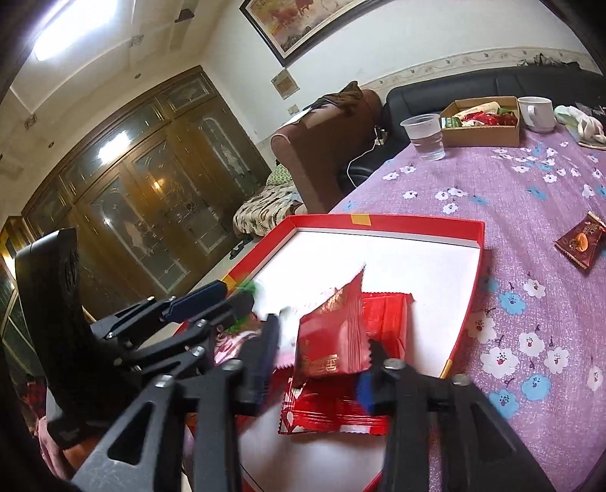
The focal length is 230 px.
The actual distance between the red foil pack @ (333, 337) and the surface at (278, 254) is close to 23.2 centimeters.
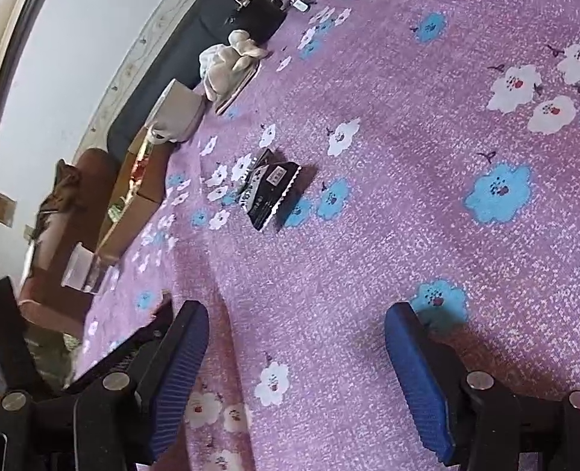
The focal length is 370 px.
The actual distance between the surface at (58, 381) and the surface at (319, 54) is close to 354.0 centimeters.
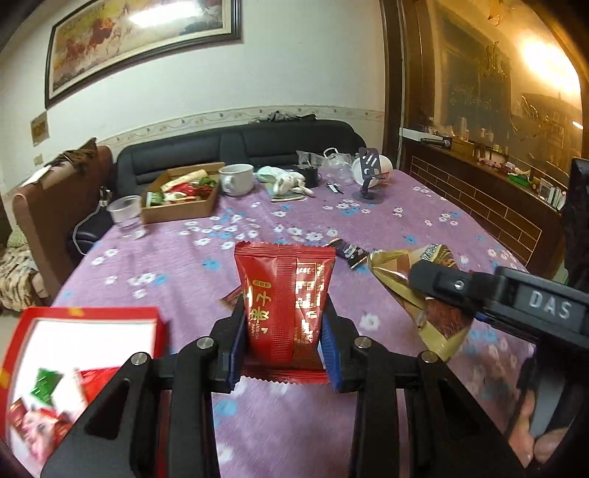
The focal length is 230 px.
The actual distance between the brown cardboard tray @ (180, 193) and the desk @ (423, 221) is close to 59.1 centimeters.
